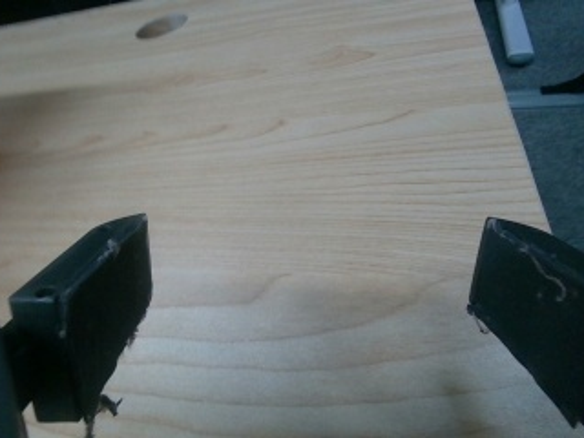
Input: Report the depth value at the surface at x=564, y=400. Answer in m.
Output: 0.072 m
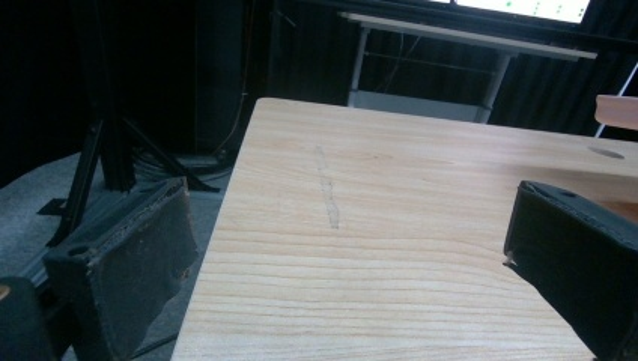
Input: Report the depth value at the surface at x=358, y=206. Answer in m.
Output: 0.265 m
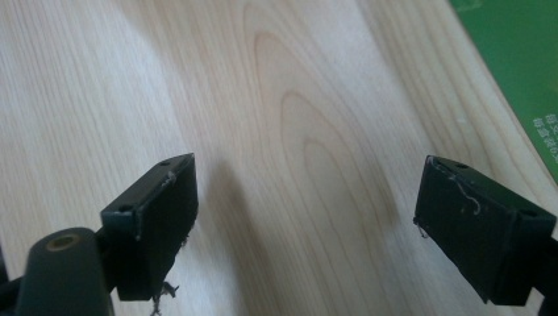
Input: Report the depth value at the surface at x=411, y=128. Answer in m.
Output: 0.118 m
